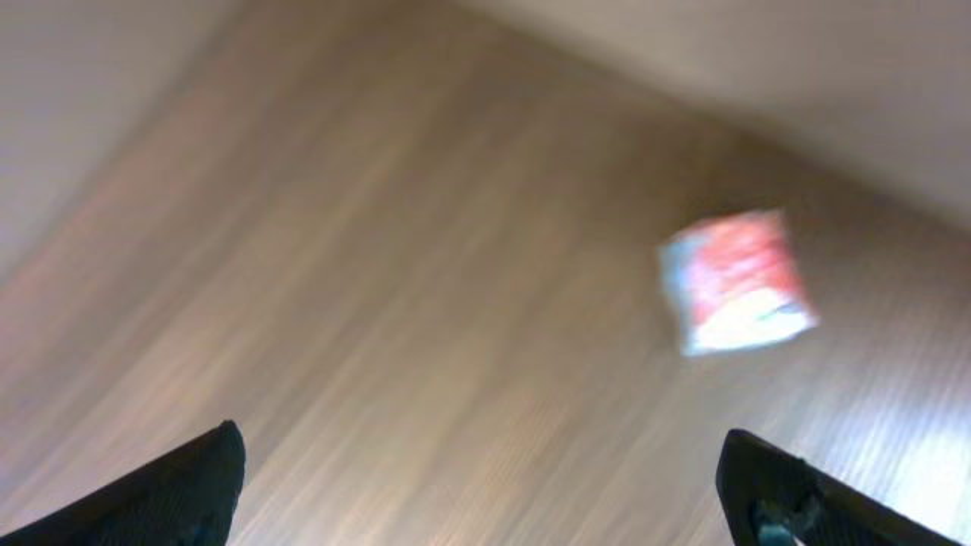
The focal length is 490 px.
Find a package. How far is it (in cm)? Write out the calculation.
Pixel: (733, 285)
Edges: (719, 218), (752, 346)
Span in the image = √((752 - 719)² + (346 - 218)²) = 132 px
Physical span ≈ 7.9 cm
Depth = focal length × physical span / span in the image = 490 × 7.9 / 132 = 29.3 cm
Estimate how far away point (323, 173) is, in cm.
36.0
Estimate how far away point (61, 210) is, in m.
0.367
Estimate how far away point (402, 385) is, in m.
0.308
